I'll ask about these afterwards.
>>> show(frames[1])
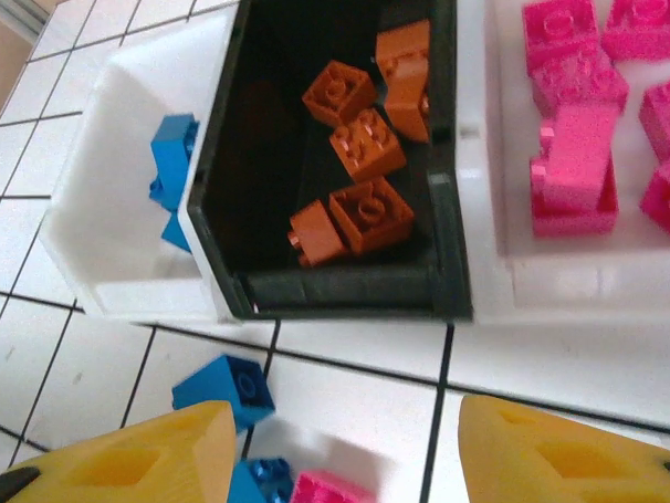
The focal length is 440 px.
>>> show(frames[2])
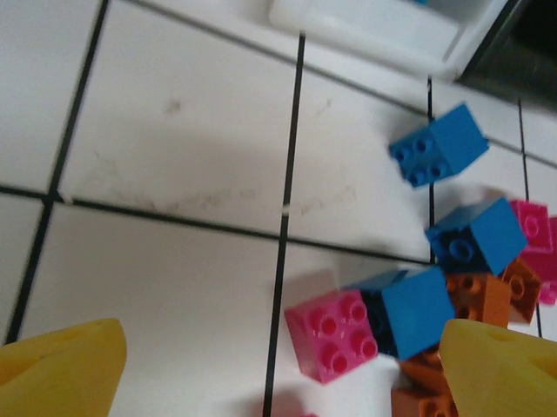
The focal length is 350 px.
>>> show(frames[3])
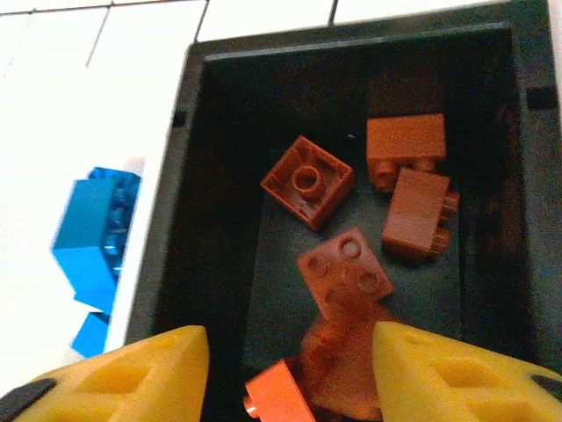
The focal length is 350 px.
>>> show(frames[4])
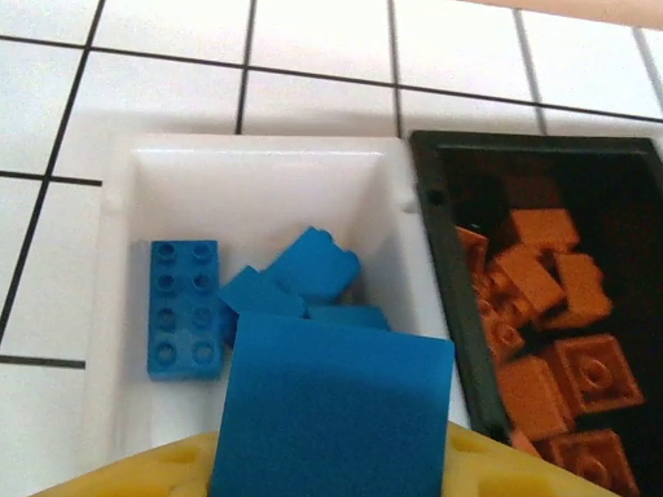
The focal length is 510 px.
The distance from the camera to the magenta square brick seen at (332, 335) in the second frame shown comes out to 14 cm.
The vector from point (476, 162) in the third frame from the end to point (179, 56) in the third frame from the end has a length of 21 cm.
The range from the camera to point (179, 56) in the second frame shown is 17 cm.
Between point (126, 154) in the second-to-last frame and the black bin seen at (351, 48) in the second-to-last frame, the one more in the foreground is the black bin seen at (351, 48) in the second-to-last frame.
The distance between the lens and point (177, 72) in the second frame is 16 cm.
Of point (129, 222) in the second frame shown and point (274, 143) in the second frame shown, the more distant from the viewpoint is point (274, 143) in the second frame shown.
